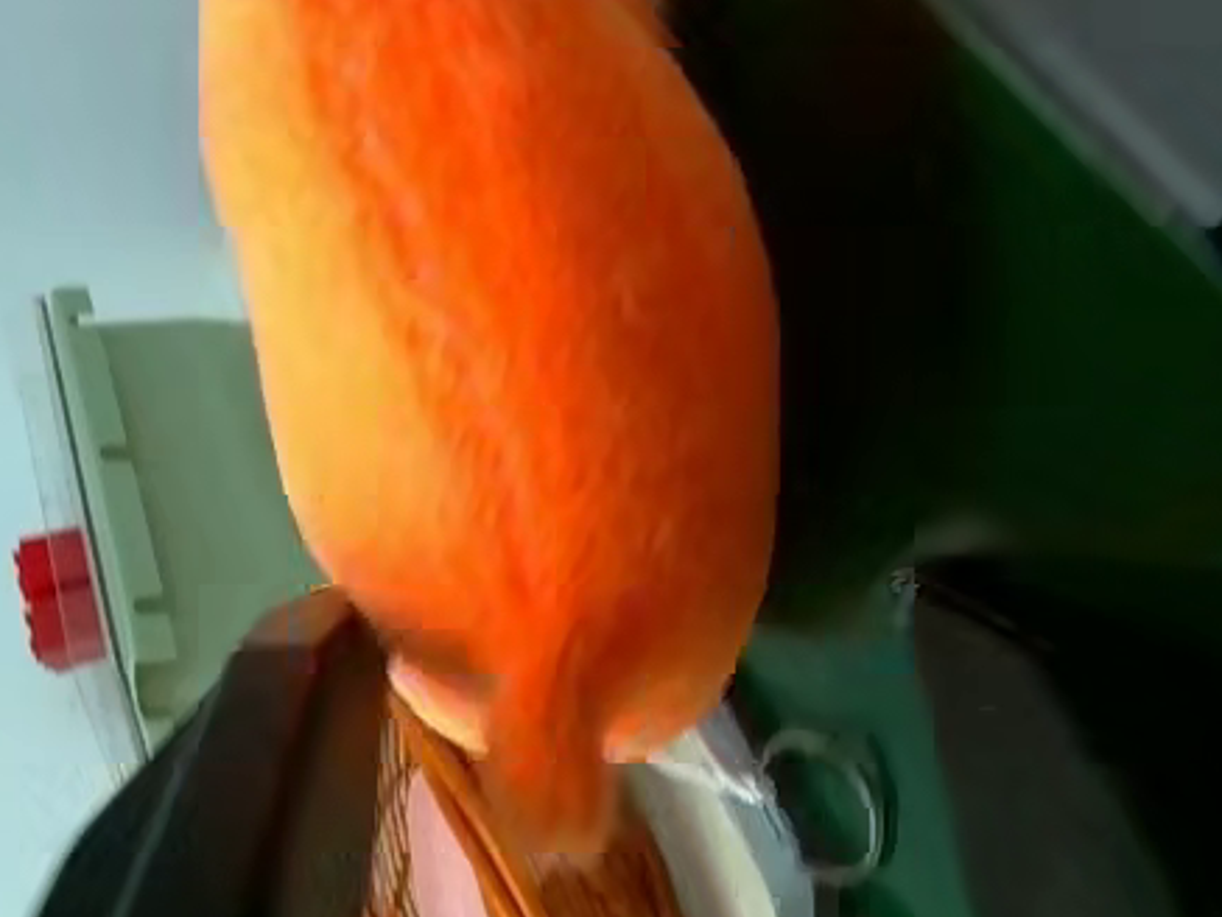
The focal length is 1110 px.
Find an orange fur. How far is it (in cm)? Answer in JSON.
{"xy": [479, 188], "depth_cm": 7.4}
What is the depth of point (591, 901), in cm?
30.8
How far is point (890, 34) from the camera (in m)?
0.083
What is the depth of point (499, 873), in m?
0.288
